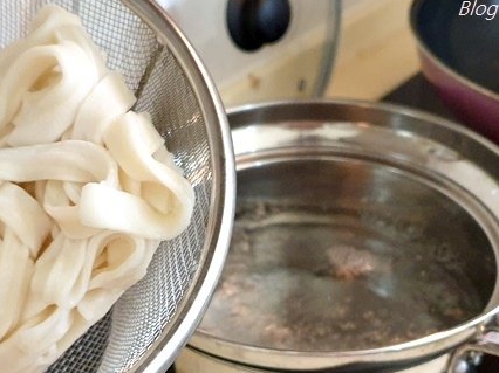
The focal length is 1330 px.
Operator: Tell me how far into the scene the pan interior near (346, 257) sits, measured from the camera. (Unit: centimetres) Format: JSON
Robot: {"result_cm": 74.3}
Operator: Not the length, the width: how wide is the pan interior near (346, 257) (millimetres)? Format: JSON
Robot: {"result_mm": 146}
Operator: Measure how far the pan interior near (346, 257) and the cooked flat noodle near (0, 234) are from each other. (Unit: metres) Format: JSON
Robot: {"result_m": 0.248}
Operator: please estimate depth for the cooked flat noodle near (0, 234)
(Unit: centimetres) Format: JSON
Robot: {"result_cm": 55.4}
